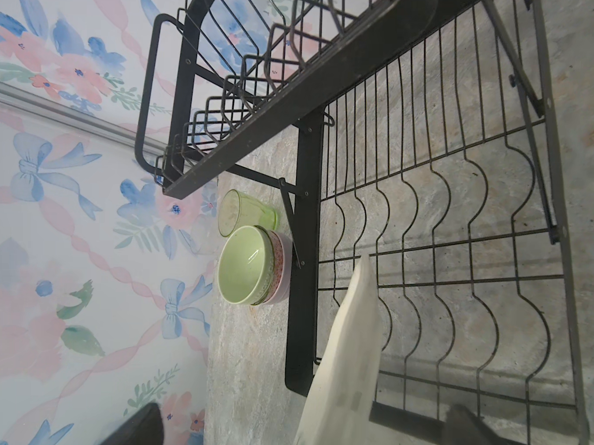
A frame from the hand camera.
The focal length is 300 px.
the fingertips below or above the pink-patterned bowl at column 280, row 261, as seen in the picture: below
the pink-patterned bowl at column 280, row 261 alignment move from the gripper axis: left by 2.8cm, down by 11.6cm
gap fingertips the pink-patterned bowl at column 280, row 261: 33.3cm
